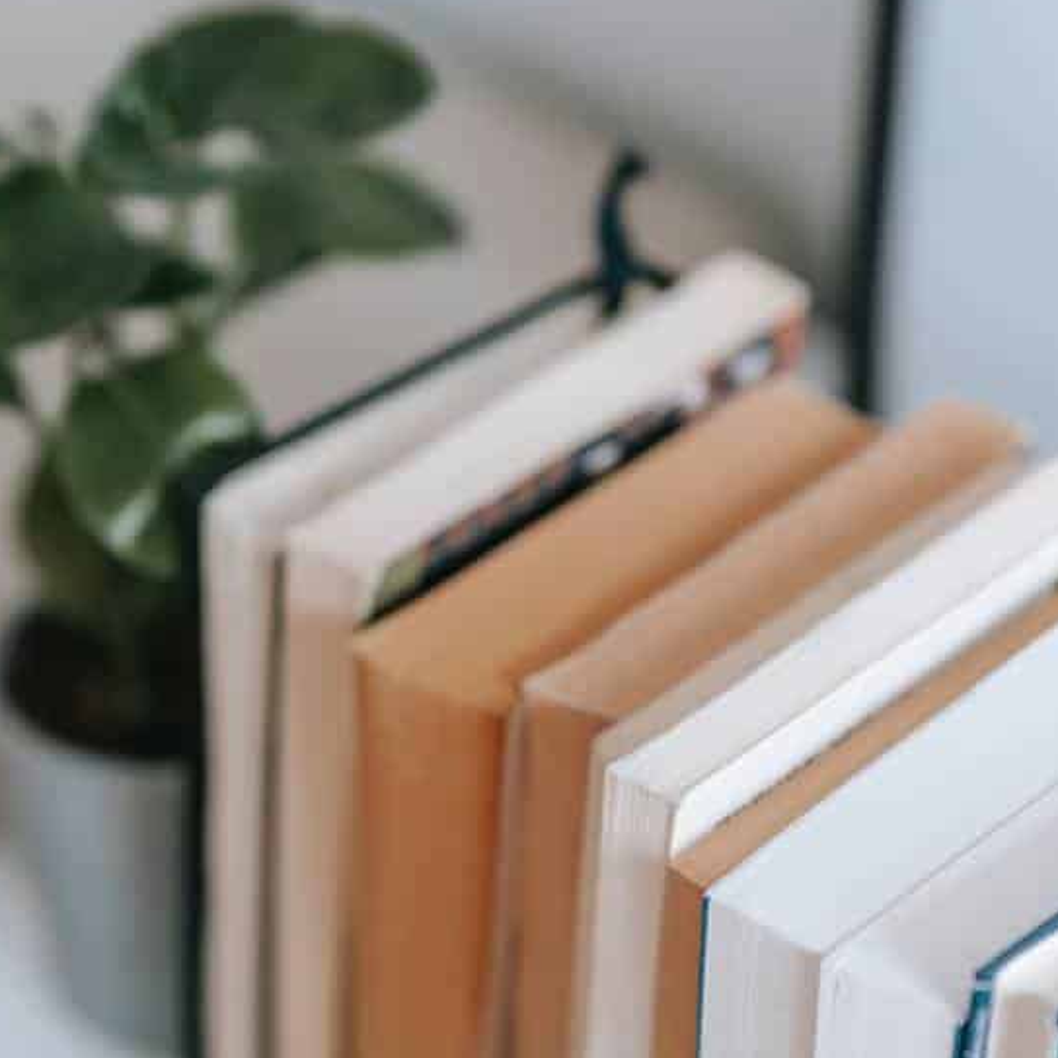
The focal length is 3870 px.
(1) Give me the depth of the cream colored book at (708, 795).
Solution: 78.0 centimetres
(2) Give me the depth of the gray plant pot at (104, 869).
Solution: 97.1 centimetres
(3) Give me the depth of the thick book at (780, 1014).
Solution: 77.0 centimetres
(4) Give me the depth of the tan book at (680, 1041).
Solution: 80.6 centimetres
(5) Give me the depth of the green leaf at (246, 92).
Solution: 91.1 centimetres
